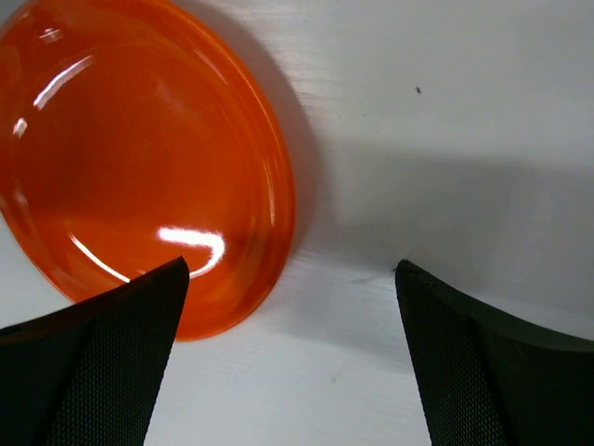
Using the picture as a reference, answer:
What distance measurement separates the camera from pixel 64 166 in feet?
0.574

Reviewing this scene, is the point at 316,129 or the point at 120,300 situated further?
the point at 316,129

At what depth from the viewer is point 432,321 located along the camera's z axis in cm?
10.4

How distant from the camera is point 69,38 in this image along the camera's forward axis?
0.483ft

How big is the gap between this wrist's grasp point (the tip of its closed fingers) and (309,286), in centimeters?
2.4

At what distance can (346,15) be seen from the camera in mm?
128

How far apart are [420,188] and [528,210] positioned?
0.040 m

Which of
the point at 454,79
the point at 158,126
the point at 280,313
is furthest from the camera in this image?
the point at 280,313

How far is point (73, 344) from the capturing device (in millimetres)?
76

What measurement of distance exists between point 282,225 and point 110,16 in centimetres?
10.5

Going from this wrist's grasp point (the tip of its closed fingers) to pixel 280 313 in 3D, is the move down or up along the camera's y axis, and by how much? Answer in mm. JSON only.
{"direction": "down", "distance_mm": 26}

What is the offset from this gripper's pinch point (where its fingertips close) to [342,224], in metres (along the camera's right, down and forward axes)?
(0.021, -0.017, 0.005)

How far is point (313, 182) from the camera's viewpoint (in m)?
0.151

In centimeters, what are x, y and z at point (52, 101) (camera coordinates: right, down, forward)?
(-11.4, -5.3, 16.2)

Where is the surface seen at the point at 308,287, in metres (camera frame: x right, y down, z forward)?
(0.002, 0.031, 0.168)

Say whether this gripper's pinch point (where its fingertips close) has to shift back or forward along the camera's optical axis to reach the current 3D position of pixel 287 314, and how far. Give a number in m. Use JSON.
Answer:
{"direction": "forward", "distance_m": 0.027}

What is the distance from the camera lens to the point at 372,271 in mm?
158

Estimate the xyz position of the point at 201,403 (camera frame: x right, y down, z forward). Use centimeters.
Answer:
(-6.1, 10.8, 21.3)

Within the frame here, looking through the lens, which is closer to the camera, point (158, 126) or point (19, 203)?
point (158, 126)

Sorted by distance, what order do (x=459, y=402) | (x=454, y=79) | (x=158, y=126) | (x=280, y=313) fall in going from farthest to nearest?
1. (x=280, y=313)
2. (x=158, y=126)
3. (x=454, y=79)
4. (x=459, y=402)

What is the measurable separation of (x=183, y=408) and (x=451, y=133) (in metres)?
0.212

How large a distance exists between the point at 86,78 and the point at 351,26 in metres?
0.114

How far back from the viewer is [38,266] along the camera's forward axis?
19.1cm

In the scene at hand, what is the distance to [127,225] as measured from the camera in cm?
17.9

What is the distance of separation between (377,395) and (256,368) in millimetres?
64

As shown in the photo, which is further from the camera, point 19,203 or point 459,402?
point 19,203

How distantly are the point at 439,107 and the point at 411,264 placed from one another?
0.059 meters
